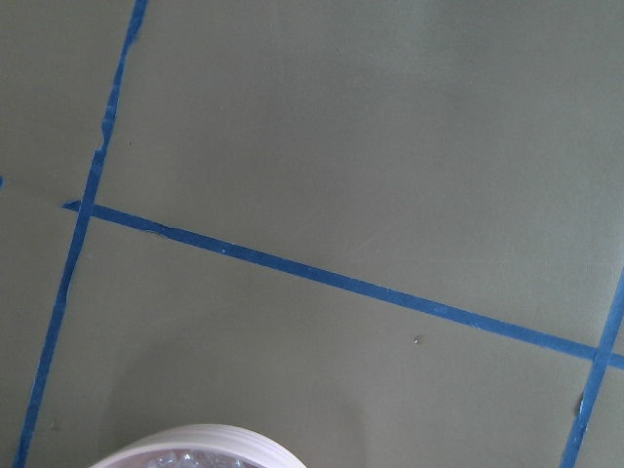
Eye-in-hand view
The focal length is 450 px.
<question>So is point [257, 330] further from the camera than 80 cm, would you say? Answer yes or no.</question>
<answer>No.</answer>
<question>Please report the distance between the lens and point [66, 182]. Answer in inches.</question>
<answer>13.7 in.</answer>
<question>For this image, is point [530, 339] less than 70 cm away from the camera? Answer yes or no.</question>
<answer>Yes.</answer>
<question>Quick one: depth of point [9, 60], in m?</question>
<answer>0.350 m.</answer>
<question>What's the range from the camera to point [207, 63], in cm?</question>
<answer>33.9 cm.</answer>
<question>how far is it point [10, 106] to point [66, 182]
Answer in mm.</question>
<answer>76 mm.</answer>
